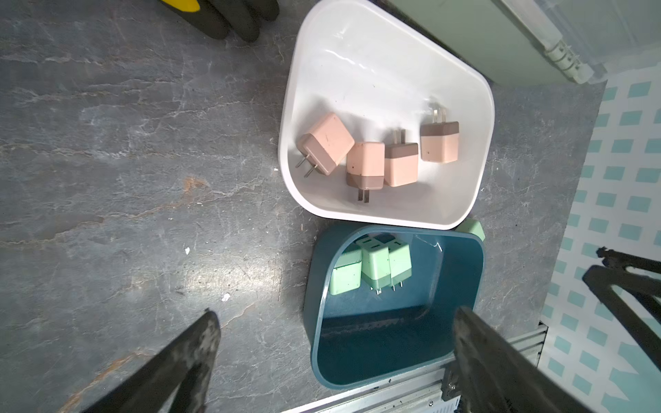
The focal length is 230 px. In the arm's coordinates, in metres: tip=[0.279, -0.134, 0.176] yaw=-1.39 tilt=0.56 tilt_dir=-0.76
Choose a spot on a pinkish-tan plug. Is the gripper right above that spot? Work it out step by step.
Pinkish-tan plug: at (324, 145)
Where the gripper would land: (261, 231)
Offset right in the image: about 0.058 m
Offset up in the image: about 0.081 m
Image right, in the arm's axes = (cos(yaw), sin(yaw)) = (cos(-1.39), sin(-1.39)) = (0.180, -0.984)
Image up, in the arm's axes = (-sin(yaw), cos(yaw)) = (0.984, 0.180)
Move = offset right * image right + offset up * image up = 0.058 * (0.180, -0.984) + 0.081 * (0.984, 0.180) = (0.090, -0.042) m
New position = tip + move = (0.279, -0.134) + (0.090, -0.042) = (0.369, -0.176) m
Length of the move = sqrt(0.090^2 + (-0.042)^2) = 0.099 m
Lined up (within 0.02 m)? 0.099 >= 0.02, so no
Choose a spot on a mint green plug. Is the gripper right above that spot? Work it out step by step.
Mint green plug: at (375, 271)
Where the gripper would land: (261, 231)
Offset right in the image: about 0.125 m
Offset up in the image: about -0.055 m
Image right, in the arm's axes = (cos(yaw), sin(yaw)) = (cos(-1.39), sin(-1.39)) = (0.180, -0.984)
Image up, in the arm's axes = (-sin(yaw), cos(yaw)) = (0.984, 0.180)
Move = offset right * image right + offset up * image up = 0.125 * (0.180, -0.984) + (-0.055) * (0.984, 0.180) = (-0.032, -0.133) m
New position = tip + move = (0.279, -0.134) + (-0.032, -0.133) = (0.247, -0.267) m
Length of the move = sqrt((-0.032)^2 + (-0.133)^2) = 0.137 m
Lined up (within 0.02 m)? 0.137 >= 0.02, so no
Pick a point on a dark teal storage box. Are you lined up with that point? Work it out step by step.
Dark teal storage box: at (375, 336)
Where the gripper would land: (261, 231)
Offset right in the image: about 0.140 m
Offset up in the image: about -0.152 m
Image right, in the arm's axes = (cos(yaw), sin(yaw)) = (cos(-1.39), sin(-1.39)) = (0.180, -0.984)
Image up, in the arm's axes = (-sin(yaw), cos(yaw)) = (0.984, 0.180)
Move = offset right * image right + offset up * image up = 0.140 * (0.180, -0.984) + (-0.152) * (0.984, 0.180) = (-0.124, -0.165) m
New position = tip + move = (0.279, -0.134) + (-0.124, -0.165) = (0.155, -0.299) m
Length of the move = sqrt((-0.124)^2 + (-0.165)^2) = 0.206 m
Lined up (within 0.02 m)? 0.206 >= 0.02, so no
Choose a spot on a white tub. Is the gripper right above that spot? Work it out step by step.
White tub: at (368, 72)
Where the gripper would land: (261, 231)
Offset right in the image: about 0.120 m
Offset up in the image: about 0.158 m
Image right, in the arm's axes = (cos(yaw), sin(yaw)) = (cos(-1.39), sin(-1.39)) = (0.180, -0.984)
Image up, in the arm's axes = (-sin(yaw), cos(yaw)) = (0.984, 0.180)
Move = offset right * image right + offset up * image up = 0.120 * (0.180, -0.984) + 0.158 * (0.984, 0.180) = (0.177, -0.090) m
New position = tip + move = (0.279, -0.134) + (0.177, -0.090) = (0.456, -0.224) m
Length of the move = sqrt(0.177^2 + (-0.090)^2) = 0.199 m
Lined up (within 0.02 m)? 0.199 >= 0.02, so no
